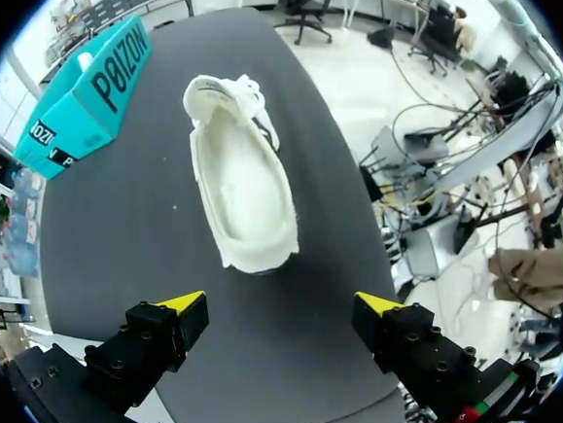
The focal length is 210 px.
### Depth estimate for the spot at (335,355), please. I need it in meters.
Its depth is about 0.22 m.

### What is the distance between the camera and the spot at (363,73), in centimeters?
149 cm.

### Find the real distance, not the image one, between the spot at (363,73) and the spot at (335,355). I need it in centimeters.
I'd say 207 cm.

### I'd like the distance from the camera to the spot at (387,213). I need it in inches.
About 38 in.

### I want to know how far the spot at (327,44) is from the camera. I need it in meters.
About 1.61 m from the camera.

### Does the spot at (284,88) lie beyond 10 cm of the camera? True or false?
true

